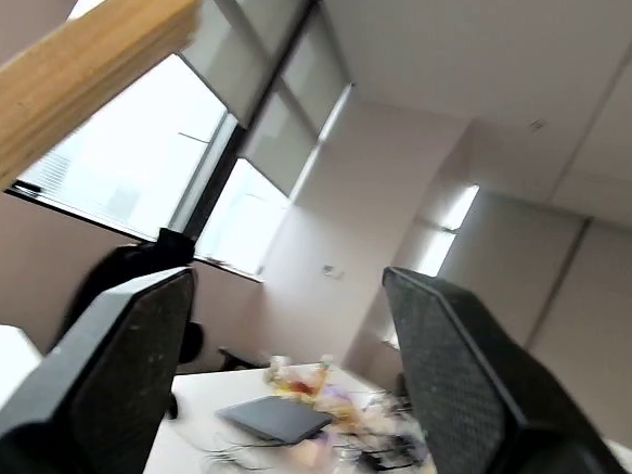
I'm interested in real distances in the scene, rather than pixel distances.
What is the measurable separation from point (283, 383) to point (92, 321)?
49.72 inches

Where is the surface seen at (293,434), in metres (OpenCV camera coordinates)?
(-0.058, 0.505, 0.811)

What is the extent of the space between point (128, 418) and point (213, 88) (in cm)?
210.0

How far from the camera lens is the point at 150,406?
0.072 metres

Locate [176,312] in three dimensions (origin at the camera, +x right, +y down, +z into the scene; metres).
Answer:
(-0.038, 0.021, 0.087)

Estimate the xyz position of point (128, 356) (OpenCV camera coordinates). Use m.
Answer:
(-0.039, 0.025, 0.064)

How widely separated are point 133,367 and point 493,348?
0.234 feet

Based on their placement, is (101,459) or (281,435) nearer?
(101,459)

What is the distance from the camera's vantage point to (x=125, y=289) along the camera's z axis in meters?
0.074

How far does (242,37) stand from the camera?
1.943 meters

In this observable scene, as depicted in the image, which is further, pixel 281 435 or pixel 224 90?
pixel 224 90

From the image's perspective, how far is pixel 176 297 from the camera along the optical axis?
0.287 feet

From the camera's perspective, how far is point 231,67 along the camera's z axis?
6.391 feet

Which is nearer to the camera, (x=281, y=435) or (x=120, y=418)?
(x=120, y=418)

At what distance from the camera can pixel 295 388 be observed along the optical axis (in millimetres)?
1182

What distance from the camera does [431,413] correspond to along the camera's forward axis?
0.243ft

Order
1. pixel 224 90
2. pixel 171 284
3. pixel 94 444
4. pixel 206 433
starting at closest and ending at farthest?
1. pixel 94 444
2. pixel 171 284
3. pixel 206 433
4. pixel 224 90

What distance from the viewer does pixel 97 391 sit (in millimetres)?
55

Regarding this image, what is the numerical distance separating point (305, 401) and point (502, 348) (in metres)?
1.194

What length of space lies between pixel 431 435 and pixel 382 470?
1126 millimetres

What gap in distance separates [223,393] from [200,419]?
18.3cm

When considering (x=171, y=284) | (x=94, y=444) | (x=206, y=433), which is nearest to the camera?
(x=94, y=444)

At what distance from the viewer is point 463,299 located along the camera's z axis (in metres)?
0.073
